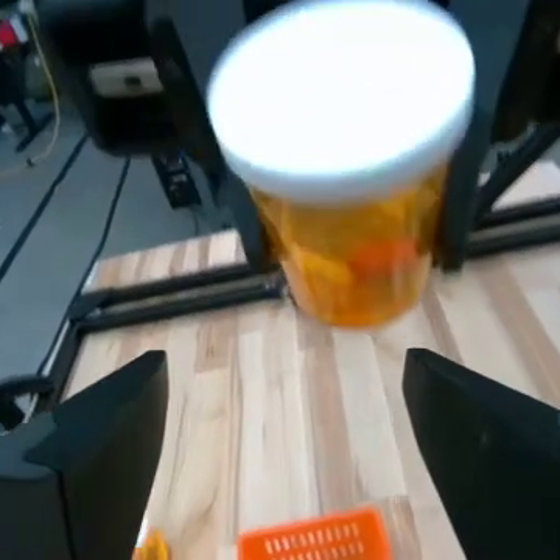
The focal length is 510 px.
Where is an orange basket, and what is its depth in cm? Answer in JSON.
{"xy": [343, 535], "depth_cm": 39.4}
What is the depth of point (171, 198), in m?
2.578
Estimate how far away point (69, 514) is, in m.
0.062
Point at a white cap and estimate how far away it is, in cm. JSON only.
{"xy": [339, 95], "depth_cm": 8.5}
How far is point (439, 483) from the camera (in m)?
0.091
